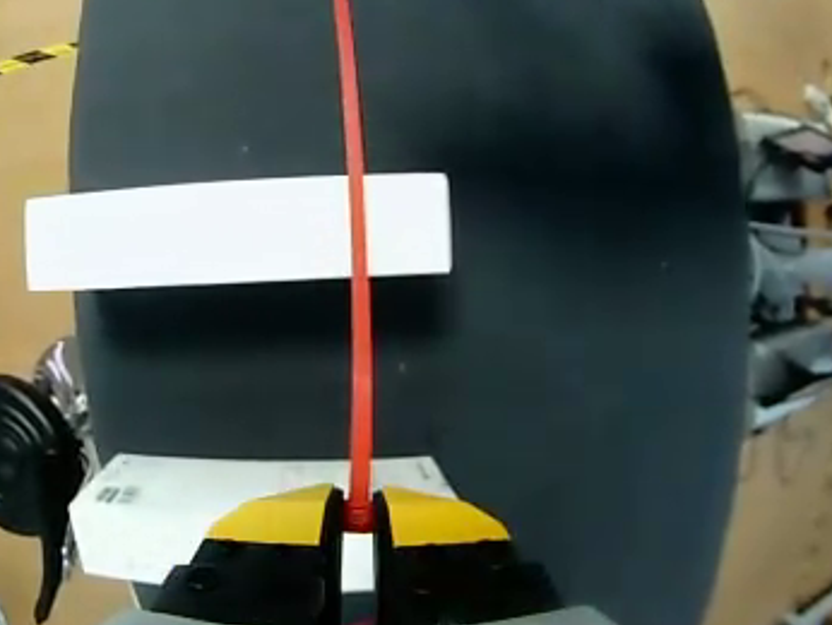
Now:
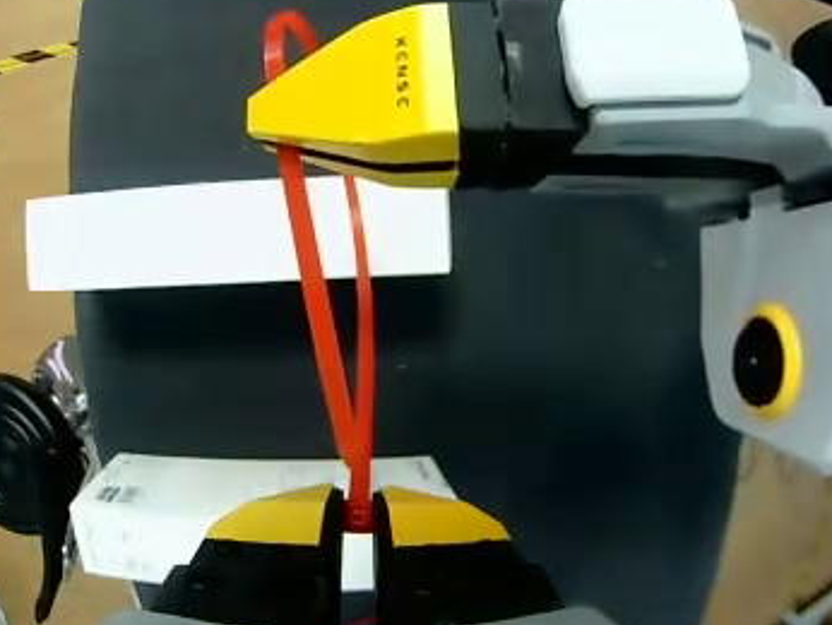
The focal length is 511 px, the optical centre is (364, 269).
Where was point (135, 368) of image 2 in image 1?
[134, 369]
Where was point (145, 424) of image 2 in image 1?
[145, 425]
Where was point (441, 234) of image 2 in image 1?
[441, 234]
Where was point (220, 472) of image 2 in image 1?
[218, 472]
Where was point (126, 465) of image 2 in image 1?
[125, 465]
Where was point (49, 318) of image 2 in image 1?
[48, 319]
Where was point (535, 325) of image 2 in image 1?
[534, 326]
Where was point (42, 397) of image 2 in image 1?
[41, 398]
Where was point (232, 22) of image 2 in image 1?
[231, 23]
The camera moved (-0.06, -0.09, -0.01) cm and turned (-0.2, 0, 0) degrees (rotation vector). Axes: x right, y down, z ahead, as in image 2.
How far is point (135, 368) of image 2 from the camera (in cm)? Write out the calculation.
Same point in image 1: (134, 369)
Lens distortion: too large to triangulate
Depth ≈ 39.6 cm
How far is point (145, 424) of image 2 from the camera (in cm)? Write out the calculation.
Same point in image 1: (145, 425)
Lens distortion: too large to triangulate
Depth ≈ 39.7 cm
